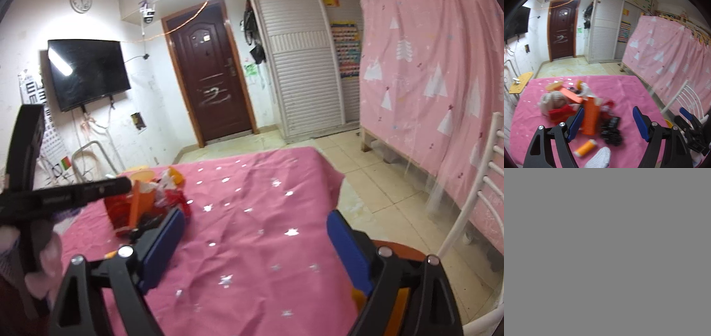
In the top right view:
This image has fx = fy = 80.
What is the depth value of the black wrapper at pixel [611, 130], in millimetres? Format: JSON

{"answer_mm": 156}

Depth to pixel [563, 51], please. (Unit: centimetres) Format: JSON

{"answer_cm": 205.1}

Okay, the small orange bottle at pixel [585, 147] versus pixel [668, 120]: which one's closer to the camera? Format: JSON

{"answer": "small orange bottle at pixel [585, 147]"}

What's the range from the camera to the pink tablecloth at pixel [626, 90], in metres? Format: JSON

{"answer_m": 0.324}

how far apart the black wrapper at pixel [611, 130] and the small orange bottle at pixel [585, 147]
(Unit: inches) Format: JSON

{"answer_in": 2.9}

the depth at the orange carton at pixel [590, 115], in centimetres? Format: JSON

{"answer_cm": 16.5}

